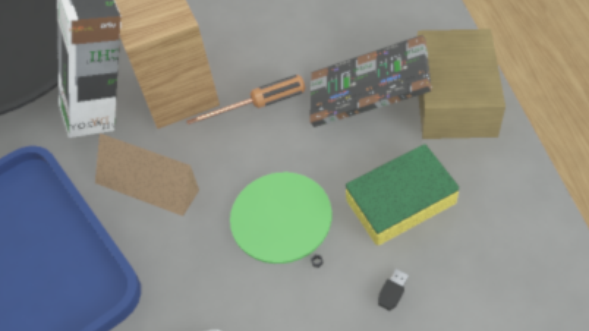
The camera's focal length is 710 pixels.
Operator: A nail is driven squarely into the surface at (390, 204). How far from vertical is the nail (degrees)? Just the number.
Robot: 0
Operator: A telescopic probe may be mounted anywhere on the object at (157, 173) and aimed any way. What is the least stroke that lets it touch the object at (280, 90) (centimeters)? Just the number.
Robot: 5.6
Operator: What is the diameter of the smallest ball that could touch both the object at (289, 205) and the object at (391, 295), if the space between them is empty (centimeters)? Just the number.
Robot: 6.7
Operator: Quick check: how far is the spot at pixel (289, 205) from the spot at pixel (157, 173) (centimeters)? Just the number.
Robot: 12.2
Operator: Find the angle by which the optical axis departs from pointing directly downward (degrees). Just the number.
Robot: 34
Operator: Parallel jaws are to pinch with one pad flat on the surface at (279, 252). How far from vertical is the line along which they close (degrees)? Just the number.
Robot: 0
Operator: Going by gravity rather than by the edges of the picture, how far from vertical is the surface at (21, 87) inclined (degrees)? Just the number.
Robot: 90
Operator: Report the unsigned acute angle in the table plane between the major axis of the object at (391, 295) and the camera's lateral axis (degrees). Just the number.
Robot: 59
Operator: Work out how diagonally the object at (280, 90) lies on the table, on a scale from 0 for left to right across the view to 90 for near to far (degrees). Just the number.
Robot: 21
